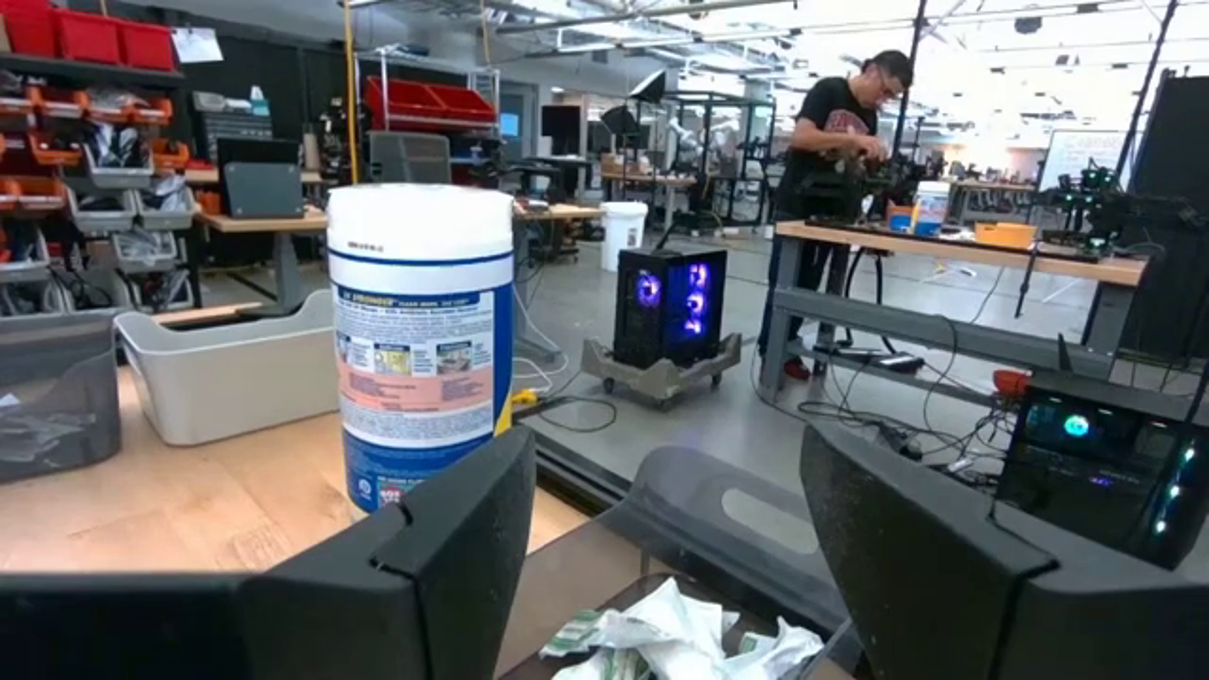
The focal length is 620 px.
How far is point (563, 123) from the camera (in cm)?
489.8
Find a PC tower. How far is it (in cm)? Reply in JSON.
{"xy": [669, 282], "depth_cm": 229.2}
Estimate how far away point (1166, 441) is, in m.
1.588
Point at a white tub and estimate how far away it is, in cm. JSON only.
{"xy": [237, 378], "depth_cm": 49.3}
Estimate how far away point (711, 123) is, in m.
4.859
